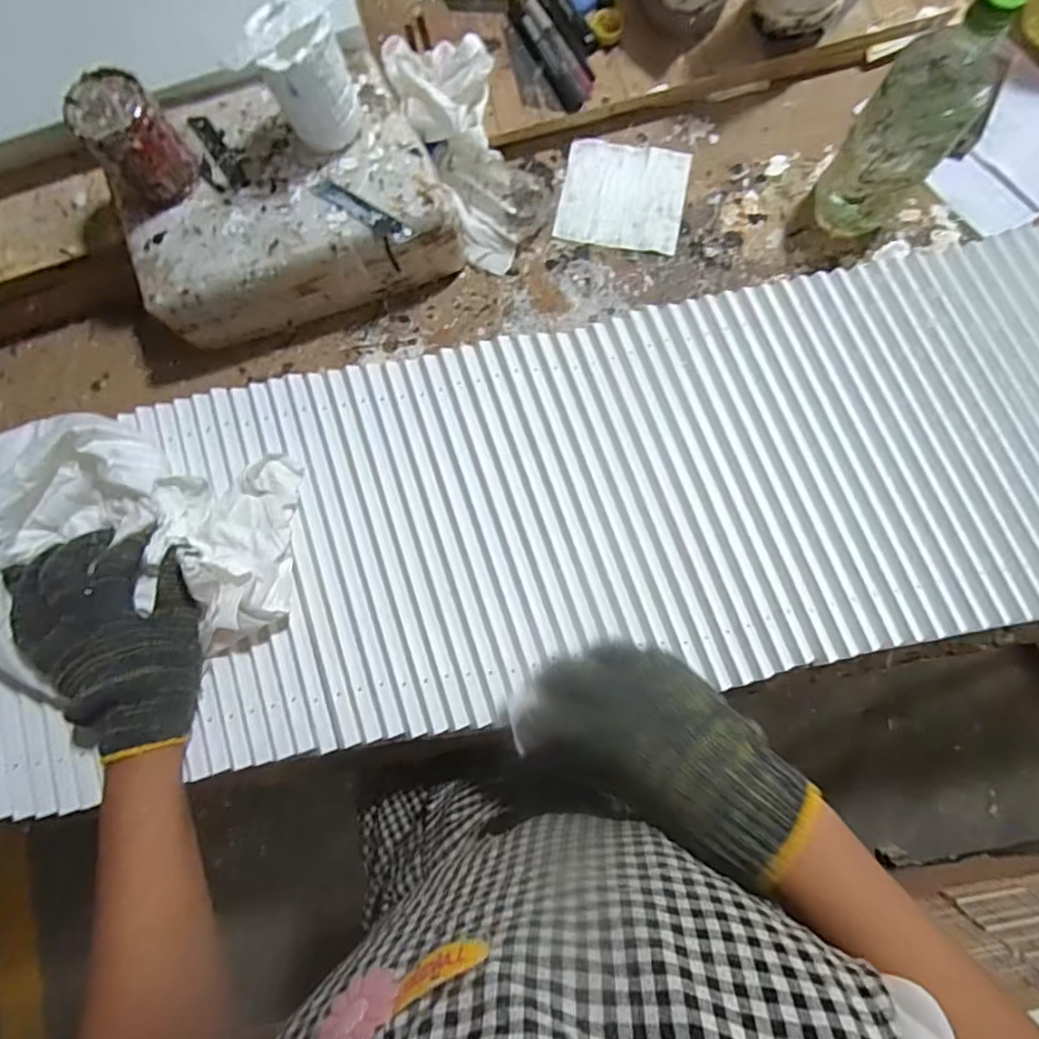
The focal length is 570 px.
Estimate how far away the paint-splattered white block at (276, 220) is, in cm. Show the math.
Edge pixels: (130, 260), (432, 166)
Physical size ≈ 30.6 cm
Size in pixels = √((432 − 130)² + (260 − 166)²) = 316 px
Depth = focal length × physical size ÷ size in pixels = 570 × 30.6 ÷ 316 = 55.2 cm
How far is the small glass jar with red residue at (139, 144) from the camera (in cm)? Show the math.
Edge pixels: (87, 71), (172, 206)
Physical size ≈ 13.3 cm
Size in pixels = √((172 − 87)² + (206 − 71)²) = 160 px
Depth = focal length × physical size ÷ size in pixels = 570 × 13.3 ÷ 160 = 47.4 cm
